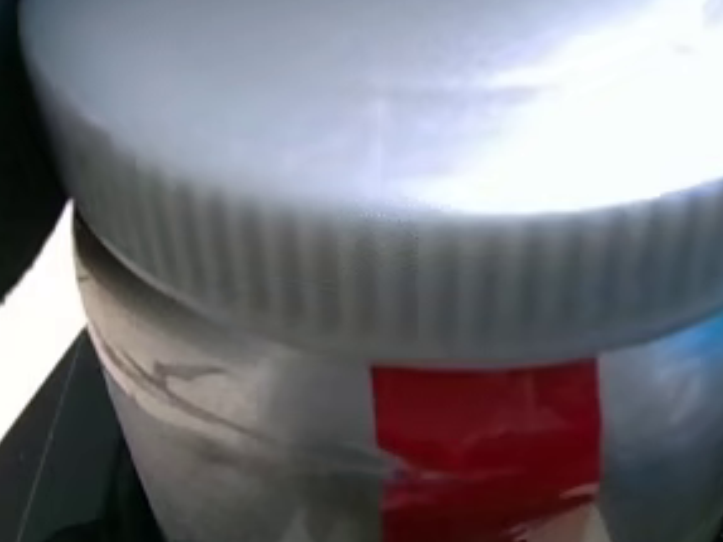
distance from camera to the bottle near (464, 467) in cm?
Around 7 centimetres.
Guess how far pixel (197, 34) is from the lens. (Unit: cm)
Around 6 centimetres.
Quick one: depth of pixel (583, 500) in cm?
Around 7 centimetres.
Depth of pixel (278, 207) from the viewer in cm?
Around 6 centimetres.
